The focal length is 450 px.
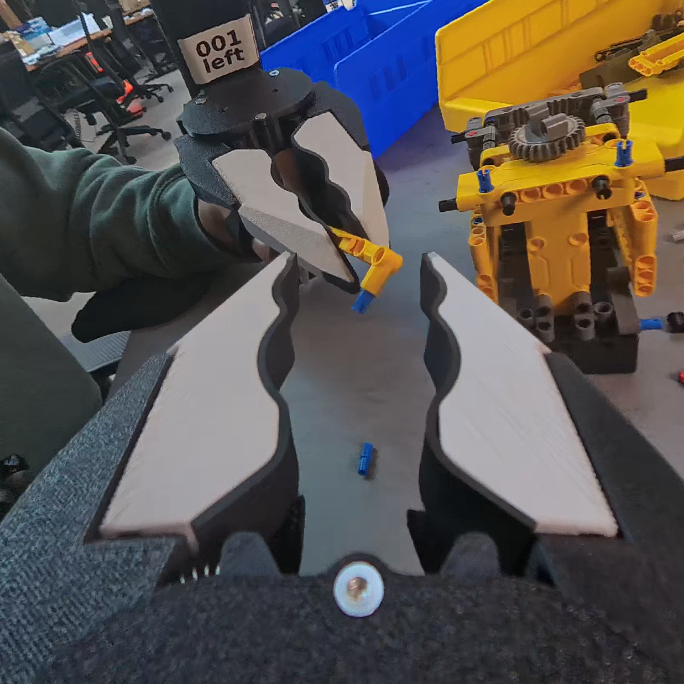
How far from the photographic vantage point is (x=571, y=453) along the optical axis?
7.2 centimetres

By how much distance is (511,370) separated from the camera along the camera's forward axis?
0.088 meters

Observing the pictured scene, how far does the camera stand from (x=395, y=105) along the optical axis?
1.429 feet

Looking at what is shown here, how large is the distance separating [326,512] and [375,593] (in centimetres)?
16.8

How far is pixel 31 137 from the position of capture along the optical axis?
2841 mm

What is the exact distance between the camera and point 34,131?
2880 millimetres

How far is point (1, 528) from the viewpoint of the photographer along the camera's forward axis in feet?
0.218

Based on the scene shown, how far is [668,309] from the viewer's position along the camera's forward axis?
8.46 inches

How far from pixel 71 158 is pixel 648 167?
1.484ft

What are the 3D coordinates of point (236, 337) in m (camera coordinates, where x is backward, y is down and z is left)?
(-0.098, -0.002, 0.023)

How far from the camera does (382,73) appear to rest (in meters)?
0.403

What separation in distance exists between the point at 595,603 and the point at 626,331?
0.159m

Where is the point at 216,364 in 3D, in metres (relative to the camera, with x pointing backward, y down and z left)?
(-0.092, 0.004, 0.025)

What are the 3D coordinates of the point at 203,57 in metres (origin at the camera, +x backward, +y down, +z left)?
(-0.223, -0.150, 0.072)

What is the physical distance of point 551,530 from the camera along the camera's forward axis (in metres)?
0.064
